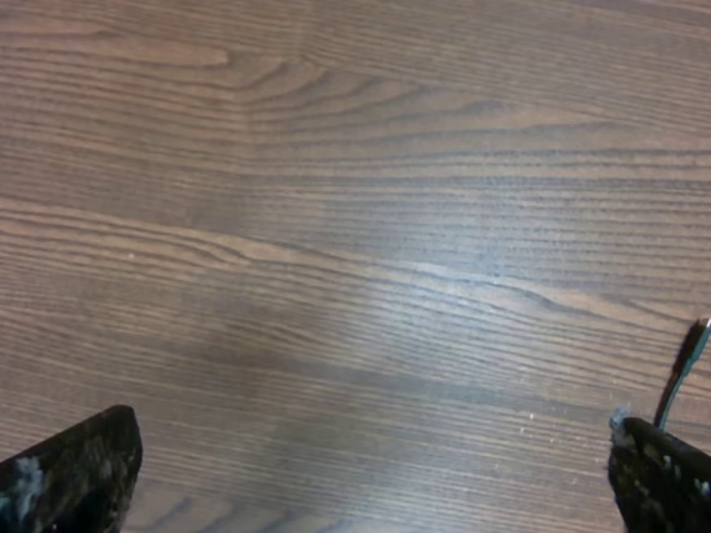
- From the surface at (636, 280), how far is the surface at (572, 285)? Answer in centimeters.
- 4.4 cm.
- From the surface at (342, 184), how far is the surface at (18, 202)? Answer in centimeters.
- 20.7 cm.
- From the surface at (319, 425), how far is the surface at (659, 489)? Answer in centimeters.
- 24.3 cm.
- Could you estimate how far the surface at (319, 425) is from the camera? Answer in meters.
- 0.301 m.
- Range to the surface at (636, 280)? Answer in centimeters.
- 30.8 cm.
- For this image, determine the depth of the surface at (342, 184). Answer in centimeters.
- 31.7 cm.
